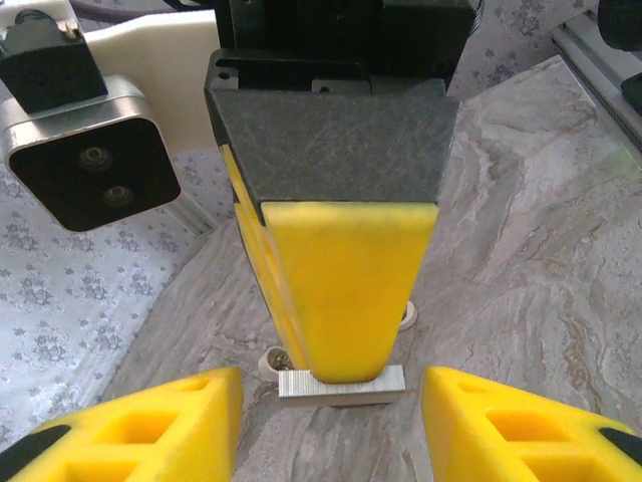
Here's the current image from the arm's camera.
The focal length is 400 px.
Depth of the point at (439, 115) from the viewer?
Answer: 8.9 cm
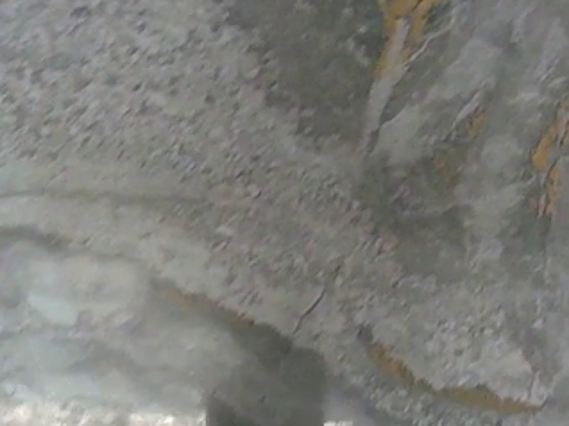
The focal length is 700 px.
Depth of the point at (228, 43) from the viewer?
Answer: 12.4 cm
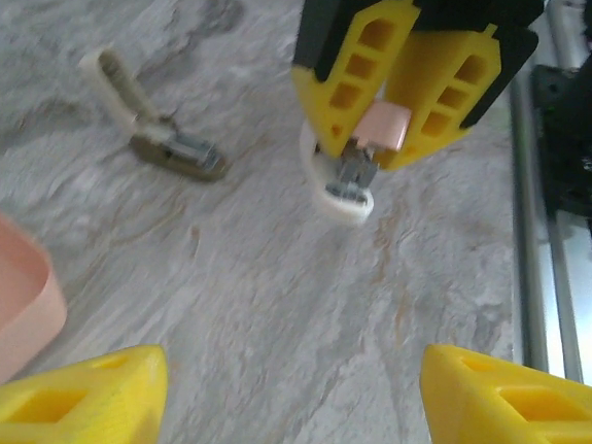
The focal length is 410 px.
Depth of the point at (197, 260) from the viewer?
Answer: 24.2 cm
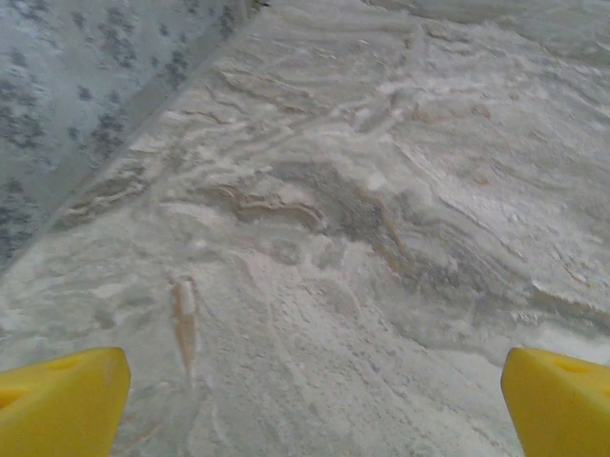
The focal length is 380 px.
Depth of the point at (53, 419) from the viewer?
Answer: 6.8 cm
